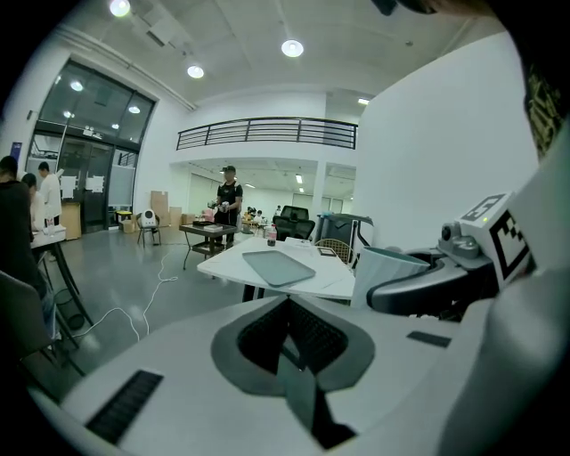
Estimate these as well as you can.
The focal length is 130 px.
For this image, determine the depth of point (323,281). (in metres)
0.543 metres
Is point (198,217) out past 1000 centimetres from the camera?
no
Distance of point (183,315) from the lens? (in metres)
0.918 metres
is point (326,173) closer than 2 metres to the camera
no
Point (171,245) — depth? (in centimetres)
247.3 centimetres
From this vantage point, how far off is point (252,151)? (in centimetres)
332.4 centimetres
